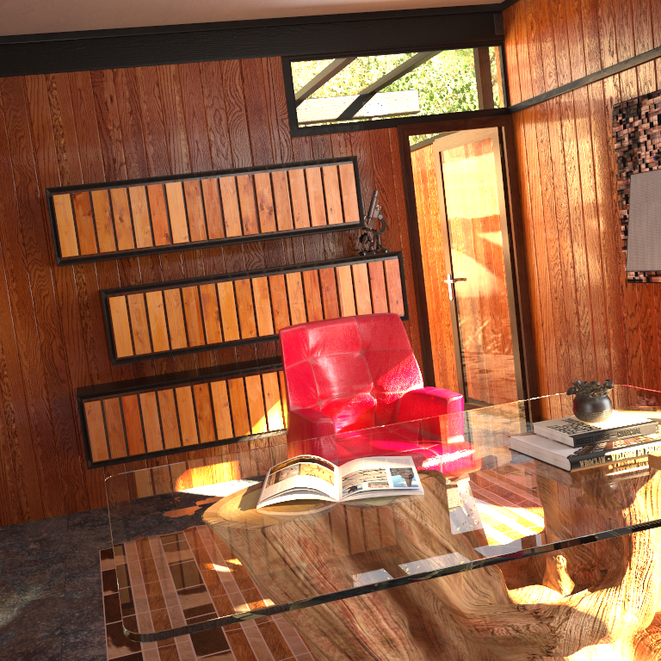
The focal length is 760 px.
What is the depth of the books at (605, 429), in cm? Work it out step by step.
Opposite edges: (544, 437), (649, 419)
True span ≈ 29.3 cm
Apparent span = √((649 − 544)² + (437 − 419)²) = 107 px
Distance from the camera = focal length × true span / apparent span = 760 × 29.3 / 107 = 208.1 cm
